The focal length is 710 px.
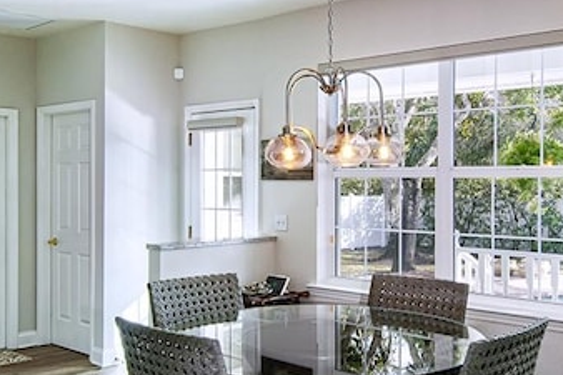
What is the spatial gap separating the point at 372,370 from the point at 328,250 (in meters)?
2.38

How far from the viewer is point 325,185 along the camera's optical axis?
4978mm

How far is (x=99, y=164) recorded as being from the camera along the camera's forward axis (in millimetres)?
5451

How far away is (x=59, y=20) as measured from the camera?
5.44 m

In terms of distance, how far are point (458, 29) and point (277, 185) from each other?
1.76 metres

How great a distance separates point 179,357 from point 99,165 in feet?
10.9

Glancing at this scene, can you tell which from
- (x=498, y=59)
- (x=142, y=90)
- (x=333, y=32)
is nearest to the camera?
(x=498, y=59)

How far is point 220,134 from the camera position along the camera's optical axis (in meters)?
5.74

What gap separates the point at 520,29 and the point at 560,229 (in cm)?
112

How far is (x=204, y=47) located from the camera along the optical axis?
578 cm

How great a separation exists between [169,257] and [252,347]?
1876mm

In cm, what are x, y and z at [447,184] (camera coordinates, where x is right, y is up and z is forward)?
(100, 2, 429)

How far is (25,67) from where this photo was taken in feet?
20.0

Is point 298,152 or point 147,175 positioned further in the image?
point 147,175

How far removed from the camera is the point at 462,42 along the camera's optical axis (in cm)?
415

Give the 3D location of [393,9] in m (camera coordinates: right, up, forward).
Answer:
(0.71, 1.12, 4.50)

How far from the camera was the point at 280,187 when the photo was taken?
205 inches

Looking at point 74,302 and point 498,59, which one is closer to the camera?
point 498,59

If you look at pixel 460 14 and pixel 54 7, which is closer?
pixel 460 14

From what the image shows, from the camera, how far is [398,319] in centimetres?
352

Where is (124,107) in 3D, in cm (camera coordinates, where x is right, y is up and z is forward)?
(-124, 62, 556)

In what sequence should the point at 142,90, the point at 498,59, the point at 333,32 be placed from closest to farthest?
the point at 498,59 → the point at 333,32 → the point at 142,90

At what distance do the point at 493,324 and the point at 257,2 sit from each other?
260 centimetres
